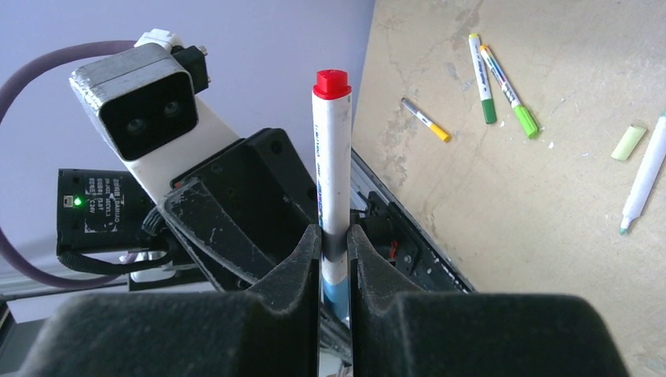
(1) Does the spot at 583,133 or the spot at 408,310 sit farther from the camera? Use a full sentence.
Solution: Of the spot at 583,133 and the spot at 408,310, the more distant from the viewpoint is the spot at 583,133.
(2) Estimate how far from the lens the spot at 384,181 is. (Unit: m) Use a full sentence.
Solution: The depth of the spot at 384,181 is 0.71 m.
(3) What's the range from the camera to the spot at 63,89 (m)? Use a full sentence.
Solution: In camera coordinates, the spot at 63,89 has a depth of 0.60 m.
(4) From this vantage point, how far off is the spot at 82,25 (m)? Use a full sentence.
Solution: From the look of it, the spot at 82,25 is 0.57 m from the camera.
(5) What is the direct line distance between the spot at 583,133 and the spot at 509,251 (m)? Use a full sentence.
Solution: The vector from the spot at 583,133 to the spot at 509,251 has a length of 0.17 m.
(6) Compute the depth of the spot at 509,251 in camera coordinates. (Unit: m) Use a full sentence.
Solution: Measured from the camera, the spot at 509,251 is 0.43 m away.
